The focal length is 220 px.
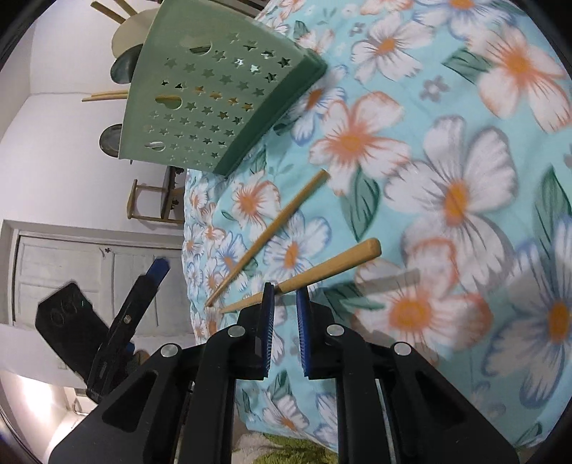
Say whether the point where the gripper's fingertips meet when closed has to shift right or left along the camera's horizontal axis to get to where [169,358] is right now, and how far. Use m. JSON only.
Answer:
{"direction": "left", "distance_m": 0.042}

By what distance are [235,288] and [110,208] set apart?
5.986ft

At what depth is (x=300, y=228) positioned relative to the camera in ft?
0.46

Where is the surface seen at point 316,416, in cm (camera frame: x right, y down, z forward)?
(2.2, 11.9, 10.8)

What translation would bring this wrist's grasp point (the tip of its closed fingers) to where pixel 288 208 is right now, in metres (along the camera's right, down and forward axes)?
(0.002, -0.055, 0.015)

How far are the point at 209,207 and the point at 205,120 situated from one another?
11.6cm

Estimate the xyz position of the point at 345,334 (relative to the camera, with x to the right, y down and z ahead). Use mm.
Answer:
(24, 39, 78)

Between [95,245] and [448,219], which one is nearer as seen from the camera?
[448,219]

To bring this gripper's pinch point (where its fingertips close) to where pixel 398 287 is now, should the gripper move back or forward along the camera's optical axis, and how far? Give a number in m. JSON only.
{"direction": "back", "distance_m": 0.039}

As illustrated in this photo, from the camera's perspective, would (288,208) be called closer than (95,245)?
Yes

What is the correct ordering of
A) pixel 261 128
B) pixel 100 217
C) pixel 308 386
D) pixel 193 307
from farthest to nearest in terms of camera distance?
pixel 100 217
pixel 193 307
pixel 261 128
pixel 308 386

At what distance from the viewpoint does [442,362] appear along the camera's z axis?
0.07m

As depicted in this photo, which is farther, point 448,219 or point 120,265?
point 120,265

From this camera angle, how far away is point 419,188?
3.27 inches

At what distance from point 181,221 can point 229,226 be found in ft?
5.37

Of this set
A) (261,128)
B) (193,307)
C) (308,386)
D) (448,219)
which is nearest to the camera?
(448,219)

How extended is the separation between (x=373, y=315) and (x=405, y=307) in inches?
0.71

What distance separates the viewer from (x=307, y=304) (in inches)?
3.91

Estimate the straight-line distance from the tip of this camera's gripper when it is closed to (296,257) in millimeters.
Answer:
27

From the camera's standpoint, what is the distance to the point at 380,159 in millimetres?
99

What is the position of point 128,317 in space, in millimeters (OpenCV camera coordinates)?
(-116, 60, 126)

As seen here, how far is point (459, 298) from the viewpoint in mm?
66

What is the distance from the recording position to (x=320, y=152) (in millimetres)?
130

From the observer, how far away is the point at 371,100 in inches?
3.92

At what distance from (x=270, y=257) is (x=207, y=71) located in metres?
0.15

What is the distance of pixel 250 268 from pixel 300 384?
0.10 m

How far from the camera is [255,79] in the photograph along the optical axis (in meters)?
0.14
